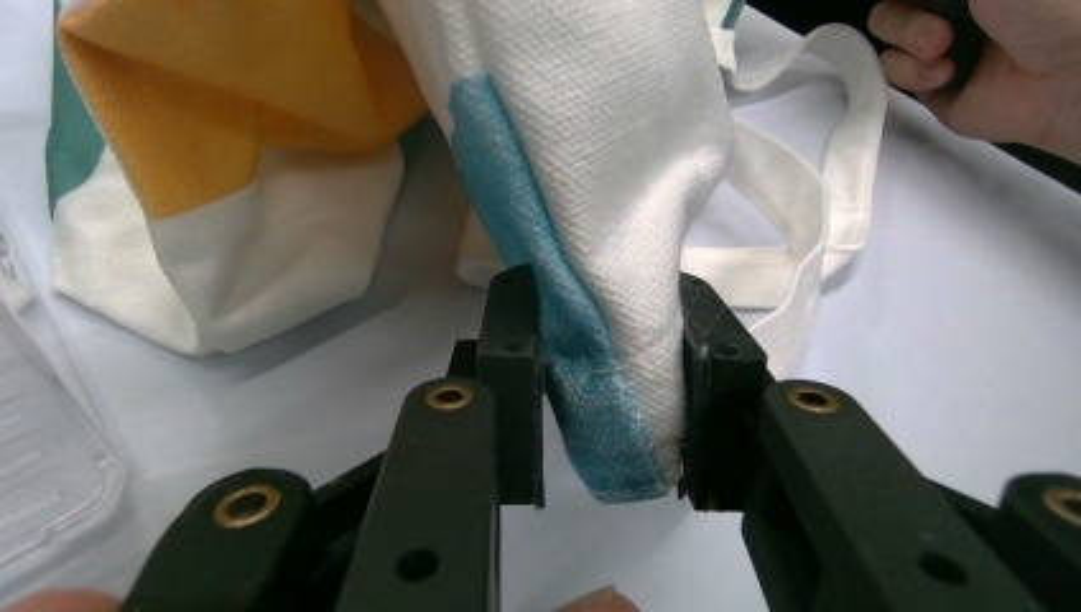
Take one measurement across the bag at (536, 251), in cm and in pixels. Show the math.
Actual span ≈ 27.3 cm
Opposite edges: (59, 251), (855, 251)
Span in the image = 855 - 59 = 796 px
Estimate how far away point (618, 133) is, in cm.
8.9
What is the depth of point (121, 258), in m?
0.15
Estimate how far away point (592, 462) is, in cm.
9.1
